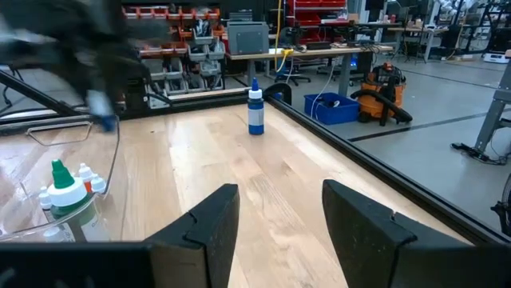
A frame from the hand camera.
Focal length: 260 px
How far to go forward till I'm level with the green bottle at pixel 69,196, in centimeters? 5.4
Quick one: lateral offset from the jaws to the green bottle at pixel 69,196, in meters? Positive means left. 0.139
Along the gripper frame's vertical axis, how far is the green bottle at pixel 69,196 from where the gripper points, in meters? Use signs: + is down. 0.038
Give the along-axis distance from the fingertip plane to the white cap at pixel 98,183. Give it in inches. 3.3
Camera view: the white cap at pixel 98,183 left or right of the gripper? left
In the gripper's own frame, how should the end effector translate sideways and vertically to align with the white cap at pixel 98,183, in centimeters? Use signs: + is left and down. [13.8, 4.4]
